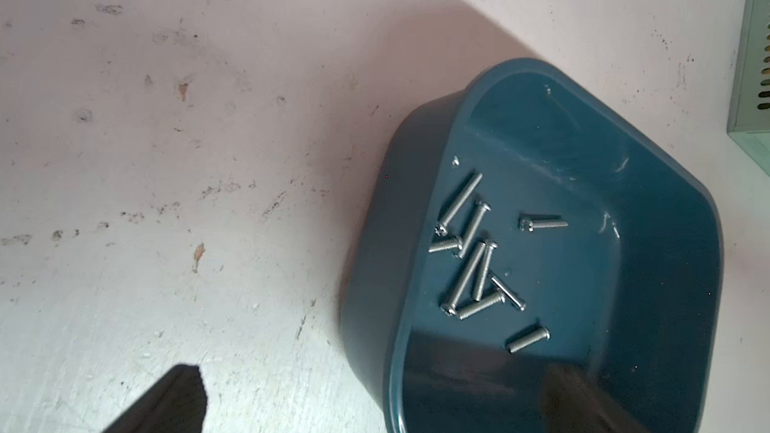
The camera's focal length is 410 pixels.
Prompt: Is the screw located at (471, 185) beyond where the jaws end up after a 30 centimeters advance along their pointing direction? Format: JSON
Response: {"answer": false}

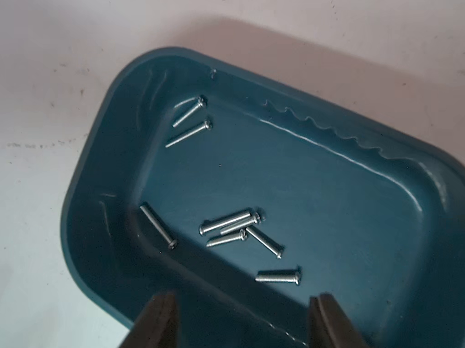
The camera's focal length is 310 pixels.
Prompt: Is the short screw located at (145, 209) beyond where the jaws end up after a 20 centimeters advance along their pointing direction? Format: JSON
Response: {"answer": false}

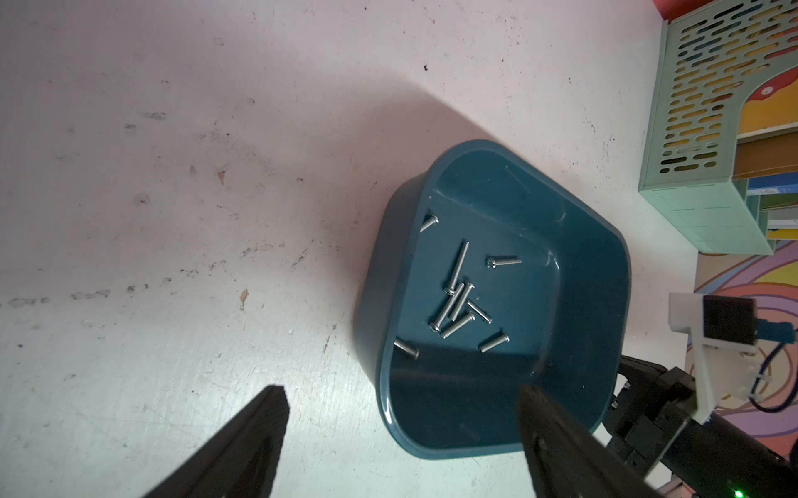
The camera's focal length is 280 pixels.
Prompt: Is the screw located at (469, 317) beyond where the jaws end up after a 8 centimeters advance along their pointing direction? Format: JSON
Response: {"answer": true}

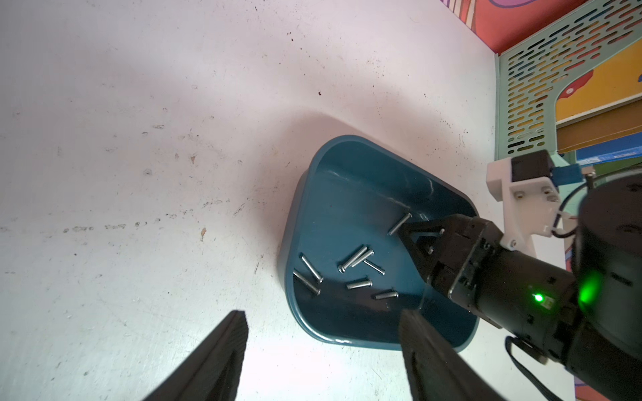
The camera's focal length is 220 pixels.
Prompt: Is the screw located at (395, 227) beyond where the jaws end up after a 27 centimeters advance along their pointing direction? Format: JSON
Response: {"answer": false}

